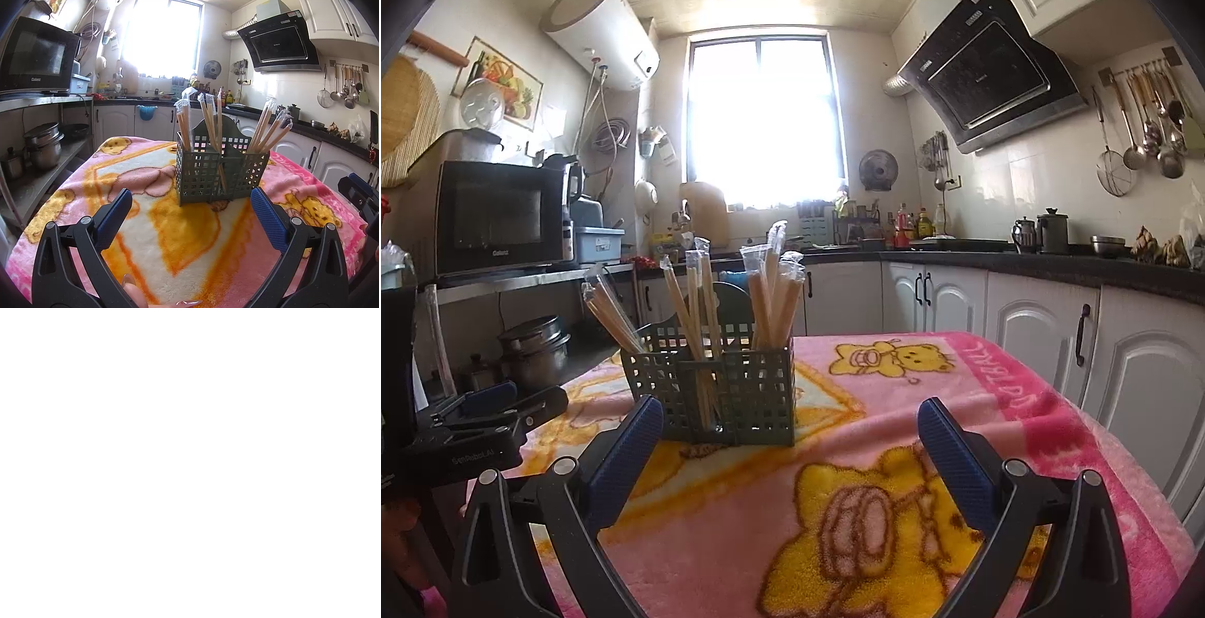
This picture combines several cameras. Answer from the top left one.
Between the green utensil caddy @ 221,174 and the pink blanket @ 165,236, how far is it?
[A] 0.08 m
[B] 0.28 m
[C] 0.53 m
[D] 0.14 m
[D]
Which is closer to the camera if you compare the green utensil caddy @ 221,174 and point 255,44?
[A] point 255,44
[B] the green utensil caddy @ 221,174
[B]
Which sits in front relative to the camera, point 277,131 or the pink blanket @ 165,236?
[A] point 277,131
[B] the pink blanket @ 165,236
[B]
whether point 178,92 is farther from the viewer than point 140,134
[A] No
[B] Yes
[B]
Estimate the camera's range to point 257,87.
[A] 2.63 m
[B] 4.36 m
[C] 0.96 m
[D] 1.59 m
[D]
